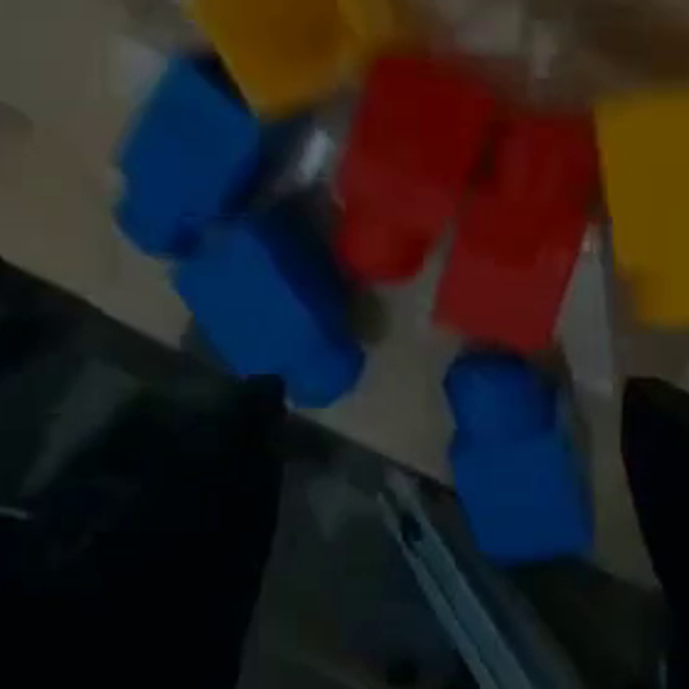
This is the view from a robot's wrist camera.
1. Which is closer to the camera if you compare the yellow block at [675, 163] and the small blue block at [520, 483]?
The yellow block
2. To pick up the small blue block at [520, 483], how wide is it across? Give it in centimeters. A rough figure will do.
About 3 cm
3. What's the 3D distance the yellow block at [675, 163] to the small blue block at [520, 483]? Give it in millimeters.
About 97 mm
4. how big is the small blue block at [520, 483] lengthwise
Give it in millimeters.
About 61 mm
